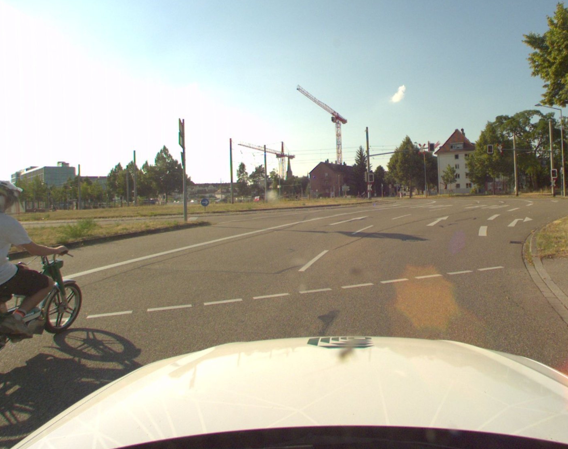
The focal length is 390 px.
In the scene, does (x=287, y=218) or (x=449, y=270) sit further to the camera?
(x=287, y=218)

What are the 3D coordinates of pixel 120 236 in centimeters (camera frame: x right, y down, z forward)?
(-564, 36, 1476)

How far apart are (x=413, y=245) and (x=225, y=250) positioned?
16.5ft

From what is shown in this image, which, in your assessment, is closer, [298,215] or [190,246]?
[190,246]

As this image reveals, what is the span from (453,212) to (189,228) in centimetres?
1446

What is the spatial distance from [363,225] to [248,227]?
4962 mm

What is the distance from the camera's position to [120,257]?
10433mm

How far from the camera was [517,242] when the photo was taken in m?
9.94

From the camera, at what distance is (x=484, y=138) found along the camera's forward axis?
56307 millimetres

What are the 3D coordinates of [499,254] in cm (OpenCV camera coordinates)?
(484, 68, 830)

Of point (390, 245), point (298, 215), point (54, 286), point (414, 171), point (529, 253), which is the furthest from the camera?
point (414, 171)

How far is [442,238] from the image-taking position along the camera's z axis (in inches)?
453

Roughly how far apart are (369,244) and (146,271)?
5.68 meters

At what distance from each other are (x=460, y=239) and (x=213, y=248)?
712 cm

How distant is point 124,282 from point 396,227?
10.8 metres

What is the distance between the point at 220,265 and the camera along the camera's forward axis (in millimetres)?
8614

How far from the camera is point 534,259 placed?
295 inches

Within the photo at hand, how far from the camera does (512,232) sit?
1212 centimetres

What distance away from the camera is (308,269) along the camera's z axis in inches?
308

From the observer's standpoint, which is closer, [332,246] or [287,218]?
[332,246]

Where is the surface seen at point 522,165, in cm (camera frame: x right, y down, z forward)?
(3651, -882, 5516)

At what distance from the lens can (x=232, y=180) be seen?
5166cm

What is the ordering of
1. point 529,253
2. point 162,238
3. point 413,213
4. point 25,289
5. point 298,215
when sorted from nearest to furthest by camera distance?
point 25,289
point 529,253
point 162,238
point 413,213
point 298,215
